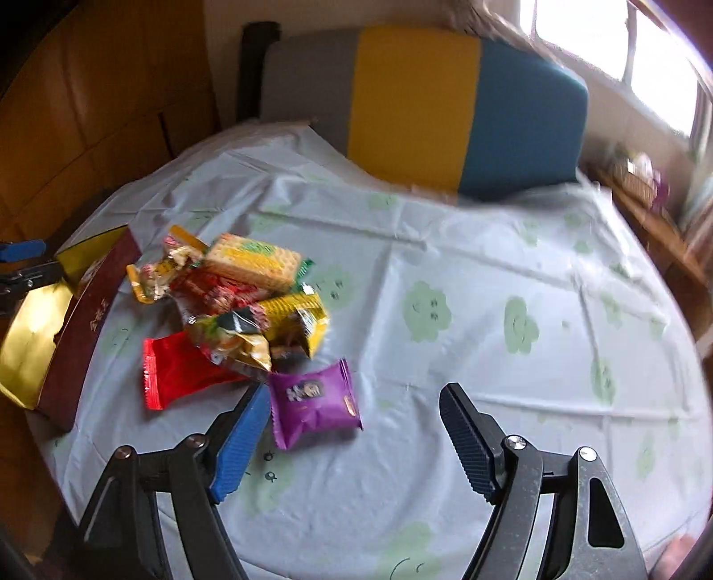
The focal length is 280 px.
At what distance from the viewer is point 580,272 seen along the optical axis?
28.6 cm

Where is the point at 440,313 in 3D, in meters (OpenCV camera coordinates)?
(0.079, 0.001, 0.242)

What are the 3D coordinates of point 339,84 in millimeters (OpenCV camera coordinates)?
(-48, -721, 647)

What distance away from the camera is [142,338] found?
0.217m

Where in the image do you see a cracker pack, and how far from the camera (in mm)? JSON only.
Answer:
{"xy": [256, 258], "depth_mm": 233}

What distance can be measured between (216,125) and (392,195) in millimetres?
1366

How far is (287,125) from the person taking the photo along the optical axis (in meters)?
0.680

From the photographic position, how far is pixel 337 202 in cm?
34.5

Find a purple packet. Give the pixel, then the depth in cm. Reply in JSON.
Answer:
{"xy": [314, 396], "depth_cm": 16.5}

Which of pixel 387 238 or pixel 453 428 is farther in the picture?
pixel 387 238

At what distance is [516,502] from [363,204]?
354 mm

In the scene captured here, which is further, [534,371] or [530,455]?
[534,371]

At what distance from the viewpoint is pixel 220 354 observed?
171mm

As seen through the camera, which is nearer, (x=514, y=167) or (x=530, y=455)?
(x=530, y=455)

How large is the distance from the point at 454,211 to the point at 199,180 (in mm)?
446

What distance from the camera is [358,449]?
0.171 m

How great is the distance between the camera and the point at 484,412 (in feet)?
0.612

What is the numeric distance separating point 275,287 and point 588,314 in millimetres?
354

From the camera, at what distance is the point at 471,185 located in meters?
0.727
